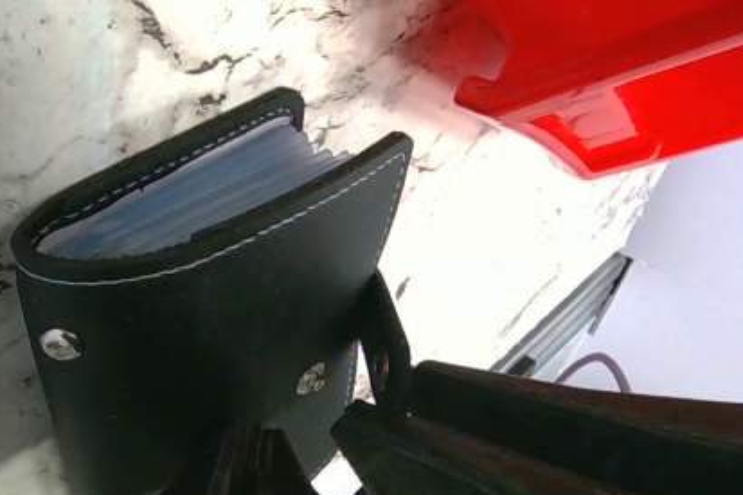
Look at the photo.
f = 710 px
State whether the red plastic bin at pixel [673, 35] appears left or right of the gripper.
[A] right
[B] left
A

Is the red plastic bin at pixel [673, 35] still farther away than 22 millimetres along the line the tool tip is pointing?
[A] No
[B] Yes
B

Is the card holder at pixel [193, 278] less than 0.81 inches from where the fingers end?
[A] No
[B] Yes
A

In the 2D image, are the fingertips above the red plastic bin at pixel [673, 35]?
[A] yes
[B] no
B

